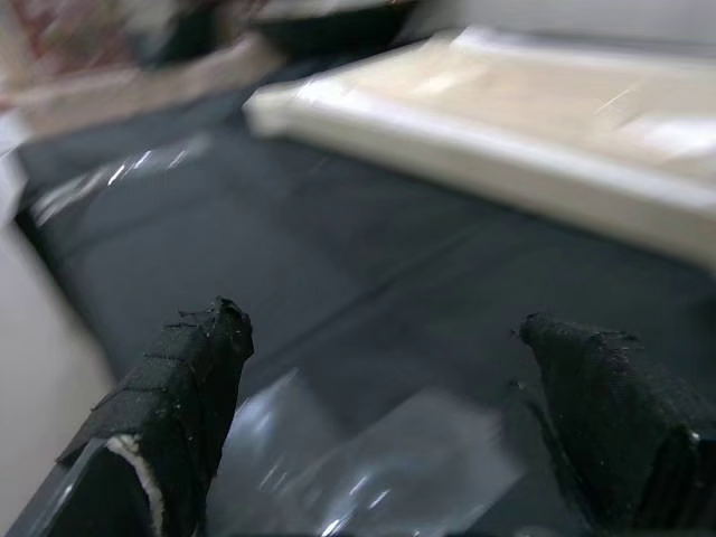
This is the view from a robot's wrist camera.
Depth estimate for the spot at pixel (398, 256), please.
It's about 30.4 centimeters away.
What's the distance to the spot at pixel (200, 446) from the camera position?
About 7.4 centimeters from the camera.
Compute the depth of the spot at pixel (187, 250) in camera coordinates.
I'd estimate 33.2 centimeters.
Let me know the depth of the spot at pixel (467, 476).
About 17.7 centimeters from the camera.
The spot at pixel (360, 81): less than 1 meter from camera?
Yep
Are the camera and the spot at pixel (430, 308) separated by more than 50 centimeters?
Nope
